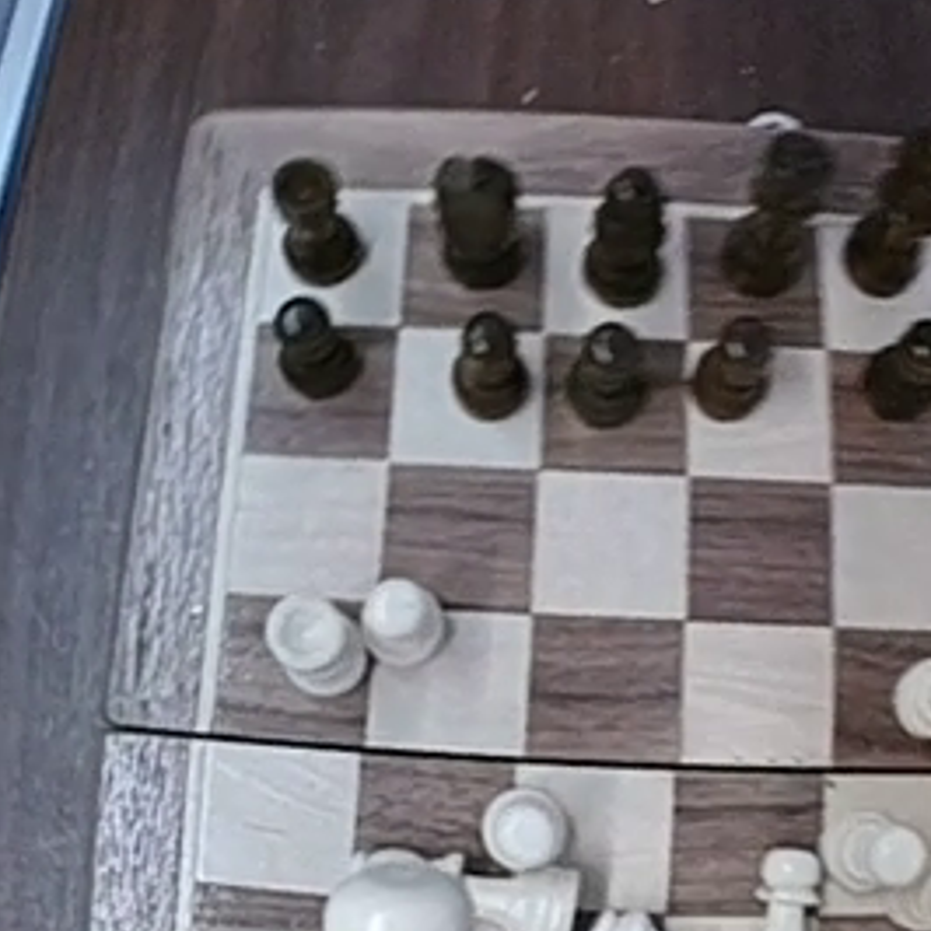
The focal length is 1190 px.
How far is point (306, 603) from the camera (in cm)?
22.6
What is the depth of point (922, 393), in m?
0.22
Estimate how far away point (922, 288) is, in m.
0.24
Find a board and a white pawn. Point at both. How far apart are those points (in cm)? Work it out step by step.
Board: pixel (694, 603), depth ~ 22.9 cm
White pawn: pixel (313, 638), depth ~ 22.7 cm
Gap across the image ~ 7.5 cm
Depth gap = 22.9 - 22.7 = 0.2 cm
Total distance = sqrt(gap across the image**2 + depth gap**2) = sqrt(7.5**2 + 0.2**2) = 7.5 cm
